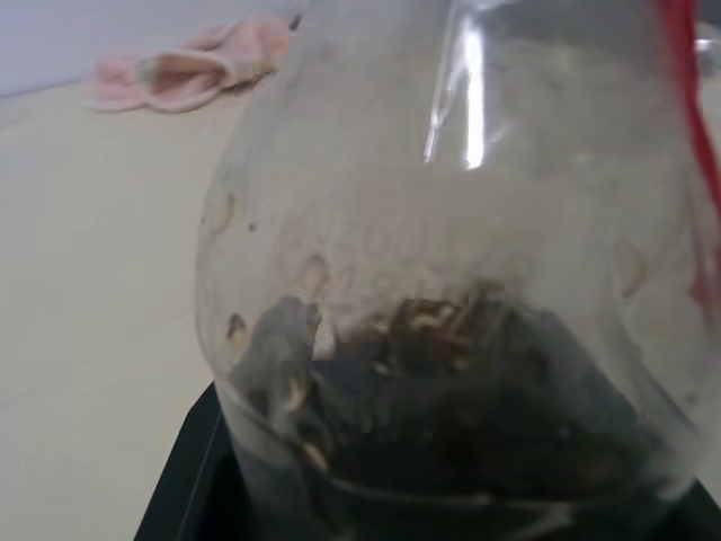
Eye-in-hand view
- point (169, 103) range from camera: 39.3 centimetres
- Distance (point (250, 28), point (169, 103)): 13.2 centimetres
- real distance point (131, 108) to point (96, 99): 3.9 centimetres
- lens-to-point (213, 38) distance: 43.1 centimetres
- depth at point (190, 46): 41.7 centimetres
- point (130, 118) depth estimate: 39.2 centimetres
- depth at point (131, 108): 40.6 centimetres
